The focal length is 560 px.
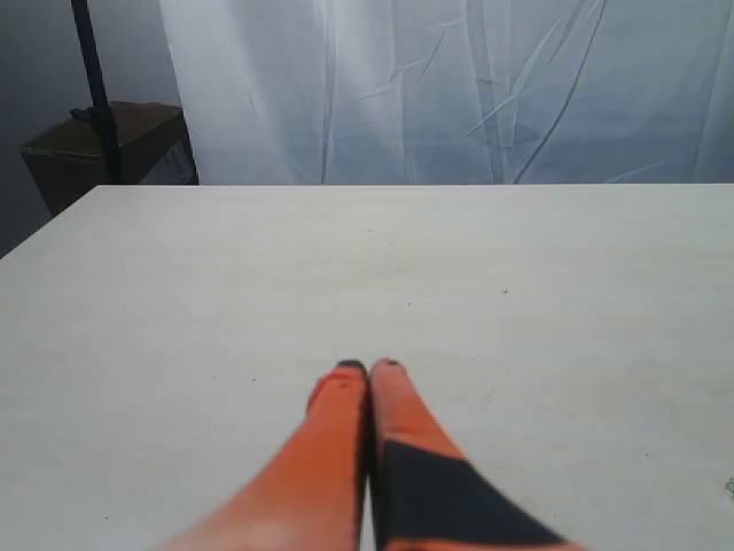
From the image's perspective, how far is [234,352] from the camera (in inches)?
16.95

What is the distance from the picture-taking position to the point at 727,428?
352 mm

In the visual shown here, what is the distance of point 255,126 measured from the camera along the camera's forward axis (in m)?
0.798

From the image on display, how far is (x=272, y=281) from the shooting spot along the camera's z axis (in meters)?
0.515

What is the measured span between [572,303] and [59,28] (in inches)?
33.80

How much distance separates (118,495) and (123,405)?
0.074 m

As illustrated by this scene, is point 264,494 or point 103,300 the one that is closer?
point 264,494

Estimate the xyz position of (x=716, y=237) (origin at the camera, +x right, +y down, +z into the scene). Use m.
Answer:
(0.345, -0.013, 0.561)

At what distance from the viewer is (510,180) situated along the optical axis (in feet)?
2.734

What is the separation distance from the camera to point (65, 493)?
0.328m

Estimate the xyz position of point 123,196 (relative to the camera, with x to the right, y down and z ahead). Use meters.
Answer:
(-0.297, -0.066, 0.697)

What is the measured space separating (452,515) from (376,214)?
1.867 ft

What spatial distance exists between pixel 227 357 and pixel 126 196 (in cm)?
36.2

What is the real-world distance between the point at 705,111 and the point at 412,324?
1.843 ft

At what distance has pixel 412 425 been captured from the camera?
90 millimetres

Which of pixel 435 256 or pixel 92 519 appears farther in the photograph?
pixel 435 256

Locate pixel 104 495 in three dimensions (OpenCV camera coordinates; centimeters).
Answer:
(-14.8, 14.0, 32.5)

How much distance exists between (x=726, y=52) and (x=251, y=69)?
60.5 centimetres

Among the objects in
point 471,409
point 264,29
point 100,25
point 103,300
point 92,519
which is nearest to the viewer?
point 92,519

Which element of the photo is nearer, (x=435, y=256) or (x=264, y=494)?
(x=264, y=494)

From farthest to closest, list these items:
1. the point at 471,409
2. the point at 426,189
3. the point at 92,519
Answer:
the point at 426,189
the point at 471,409
the point at 92,519

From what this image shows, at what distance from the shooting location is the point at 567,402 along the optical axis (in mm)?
376

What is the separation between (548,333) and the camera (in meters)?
0.438
